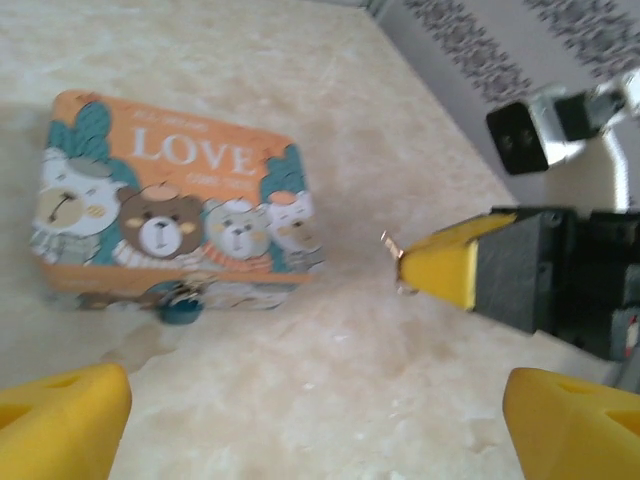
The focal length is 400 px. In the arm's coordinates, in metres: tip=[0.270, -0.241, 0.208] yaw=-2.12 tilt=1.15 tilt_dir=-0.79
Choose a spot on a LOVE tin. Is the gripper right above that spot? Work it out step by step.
LOVE tin: pixel (170, 190)
Where the gripper would land: (161, 469)
Gap right in the picture ≈ -0.042 m (measured parallel to the ground, though from here the point appears right of the landing spot)
Gap up in the picture ≈ 0.147 m
Picture right, in the arm's axes = (cos(yaw), sin(yaw)) = (cos(-2.12), sin(-2.12)) = (-0.522, -0.853)
Picture up, in the arm's axes = (-sin(yaw), cos(yaw)) = (0.853, -0.522)
Move = gap right × picture right + gap up × picture up = -0.042 × (-0.522, -0.853) + 0.147 × (0.853, -0.522) = (0.147, -0.041) m
New position = tip + move = (0.270, -0.241) + (0.147, -0.041) = (0.417, -0.282) m
Length of the move = √(0.147² + (-0.041)²) = 0.153 m
Lined up (within 0.02 m)? 0.153 ≥ 0.02, so no
